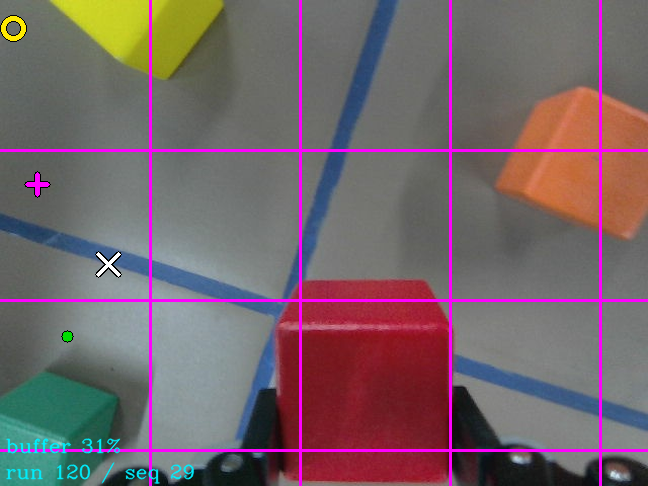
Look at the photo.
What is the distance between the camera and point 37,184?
26 cm
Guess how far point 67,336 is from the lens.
27 cm
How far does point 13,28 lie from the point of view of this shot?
25 cm
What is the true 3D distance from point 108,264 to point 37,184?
6 cm
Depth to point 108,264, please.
26 cm
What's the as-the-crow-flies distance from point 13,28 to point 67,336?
17 cm
